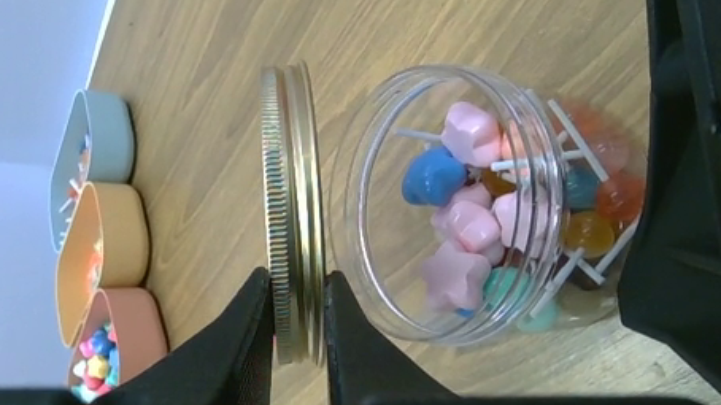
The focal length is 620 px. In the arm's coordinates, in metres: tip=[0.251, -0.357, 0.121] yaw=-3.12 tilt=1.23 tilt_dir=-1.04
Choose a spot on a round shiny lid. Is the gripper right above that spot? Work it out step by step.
Round shiny lid: pixel (294, 223)
Where the gripper would land: (492, 280)
Gap right in the picture ~ 0.013 m (as if seen from straight overhead; perspective puts the point's pixel left of the landing spot)
Gap up in the picture ~ 0.014 m
Picture right, in the arm's axes = (cos(yaw), sin(yaw)) = (cos(-3.12), sin(-3.12)) = (-1.000, -0.022)
Picture up, in the arm's axes = (-sin(yaw), cos(yaw)) = (0.022, -1.000)
Move = gap right * picture right + gap up * picture up = 0.013 * (-1.000, -0.022) + 0.014 * (0.022, -1.000) = (-0.013, -0.014) m
Target = tip + move = (0.251, -0.357) + (-0.013, -0.014) = (0.238, -0.371) m
Length of the move = sqrt((-0.013)**2 + (-0.014)**2) = 0.019 m
Lined up (within 0.02 m)? 0.019 < 0.02, so yes
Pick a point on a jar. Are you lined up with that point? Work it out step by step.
Jar: pixel (470, 235)
Where the gripper would land: (492, 280)
Gap right in the picture ~ -0.006 m
Gap up in the picture ~ 0.014 m
Picture right, in the arm's axes = (cos(yaw), sin(yaw)) = (cos(-3.12), sin(-3.12)) = (-1.000, -0.022)
Picture up, in the arm's axes = (-sin(yaw), cos(yaw)) = (0.022, -1.000)
Move = gap right * picture right + gap up * picture up = -0.006 * (-1.000, -0.022) + 0.014 * (0.022, -1.000) = (0.006, -0.014) m
Target = tip + move = (0.251, -0.357) + (0.006, -0.014) = (0.257, -0.371) m
Length of the move = sqrt(0.006**2 + (-0.014)**2) = 0.015 m
Lined up (within 0.02 m)? 0.015 < 0.02, so yes
